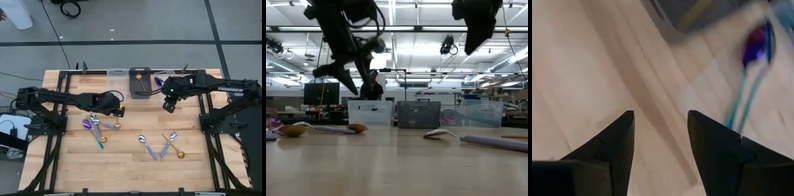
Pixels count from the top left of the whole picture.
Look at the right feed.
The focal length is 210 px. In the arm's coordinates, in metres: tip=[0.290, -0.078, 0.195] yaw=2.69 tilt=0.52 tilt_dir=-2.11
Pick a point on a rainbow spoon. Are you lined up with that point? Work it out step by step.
Rainbow spoon: at (754, 52)
Spot straight below the gripper: (644, 115)
Gap right in the image ≈ 0.162 m
Gap up in the image ≈ 0.094 m
Image right, in the arm's axes = (cos(yaw), sin(yaw)) = (cos(2.69), sin(2.69)) = (-0.900, 0.436)
Image up, in the arm's axes = (-sin(yaw), cos(yaw)) = (-0.436, -0.900)
Move = gap right · image right + gap up · image up = 0.162 · (-0.900, 0.436) + 0.094 · (-0.436, -0.900) = (-0.187, -0.014) m
Goal = tip + move = (0.290, -0.078) + (-0.187, -0.014) = (0.103, -0.092) m
Distance to move = √((-0.187)² + (-0.014)²) = 0.188 m
Lined up (within 0.02 m)? 0.188 ≥ 0.02, so no
